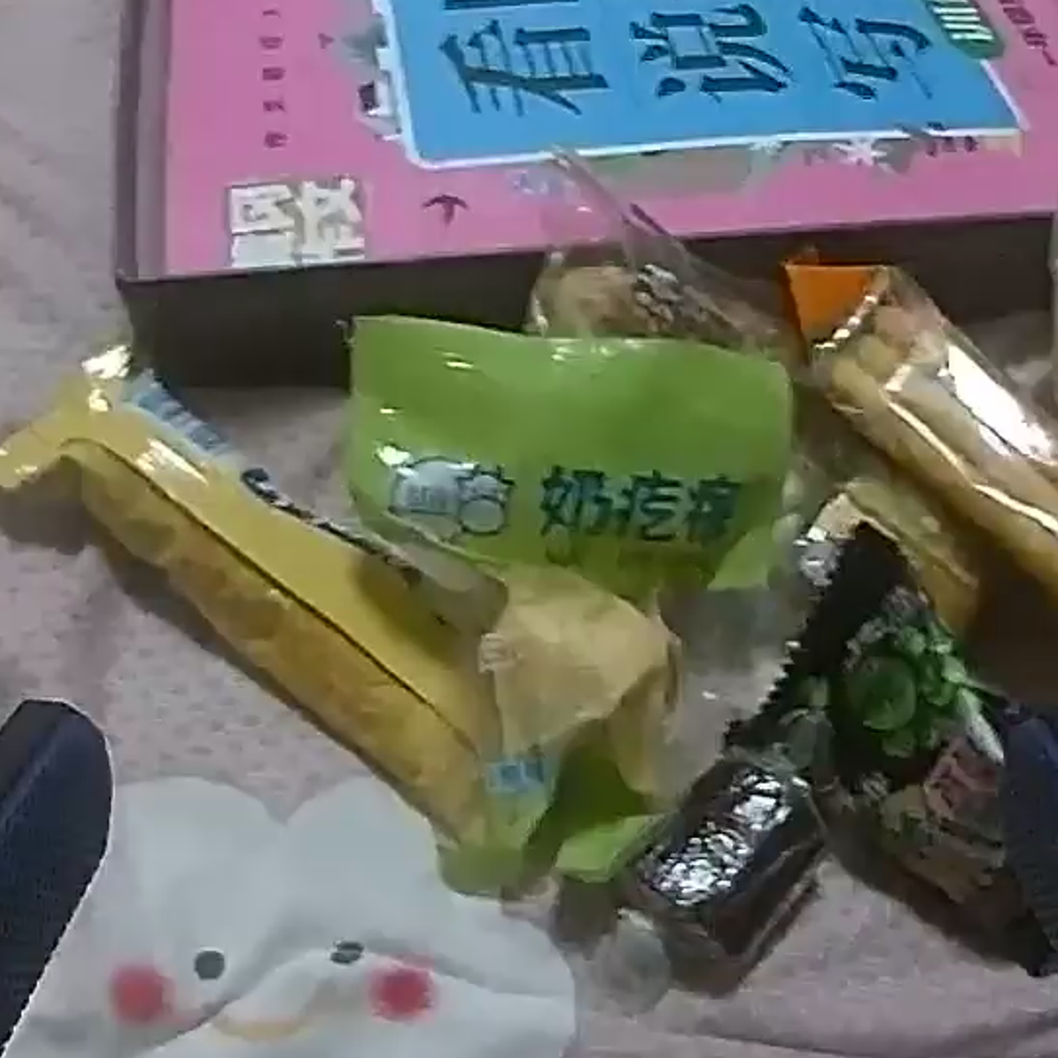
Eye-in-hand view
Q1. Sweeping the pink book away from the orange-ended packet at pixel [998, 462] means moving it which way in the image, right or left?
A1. left

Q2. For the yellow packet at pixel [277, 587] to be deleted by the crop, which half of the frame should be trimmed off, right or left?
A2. left

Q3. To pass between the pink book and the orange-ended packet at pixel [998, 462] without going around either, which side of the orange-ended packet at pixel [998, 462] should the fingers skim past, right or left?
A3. left

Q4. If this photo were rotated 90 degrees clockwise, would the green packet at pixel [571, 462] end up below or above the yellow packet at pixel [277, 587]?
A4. below

